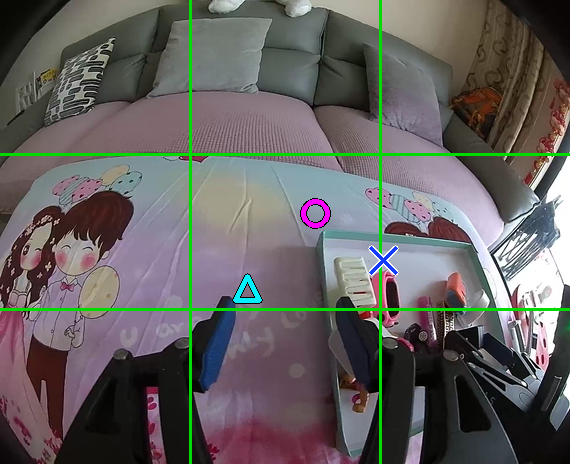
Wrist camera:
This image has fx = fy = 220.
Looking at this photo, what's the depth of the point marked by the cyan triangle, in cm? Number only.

21.5

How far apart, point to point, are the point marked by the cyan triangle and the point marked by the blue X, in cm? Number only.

17.1

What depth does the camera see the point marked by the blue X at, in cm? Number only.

25.9

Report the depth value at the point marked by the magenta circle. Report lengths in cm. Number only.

29.1

